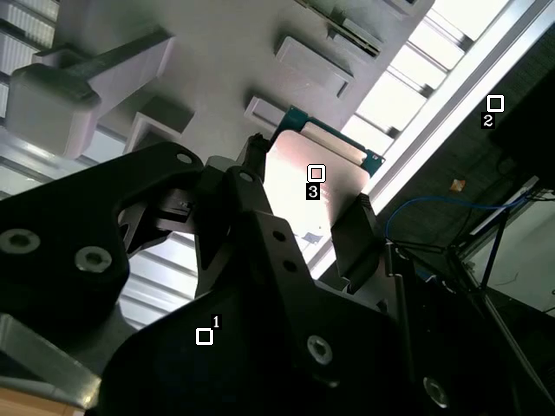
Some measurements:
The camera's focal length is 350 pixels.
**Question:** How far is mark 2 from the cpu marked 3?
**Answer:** approximately 1191 millimeters

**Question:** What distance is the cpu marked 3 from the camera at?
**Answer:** approximately 148 millimeters

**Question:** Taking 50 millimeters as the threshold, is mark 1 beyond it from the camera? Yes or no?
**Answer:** yes

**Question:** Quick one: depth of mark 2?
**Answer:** approximately 1077 millimeters

